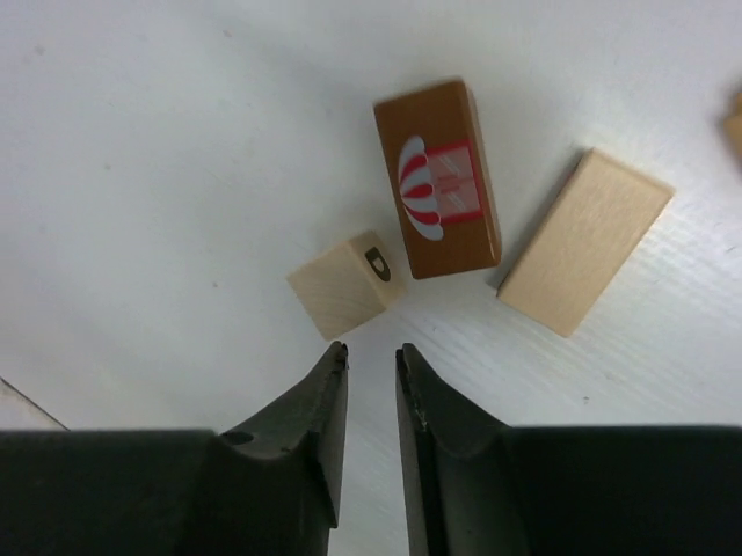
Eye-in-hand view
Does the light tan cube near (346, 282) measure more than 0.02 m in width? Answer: Yes.
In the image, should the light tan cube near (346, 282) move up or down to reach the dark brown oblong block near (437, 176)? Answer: up
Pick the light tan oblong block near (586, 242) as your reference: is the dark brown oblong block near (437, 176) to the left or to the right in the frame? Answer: left
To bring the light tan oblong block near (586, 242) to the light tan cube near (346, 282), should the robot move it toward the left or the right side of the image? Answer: left
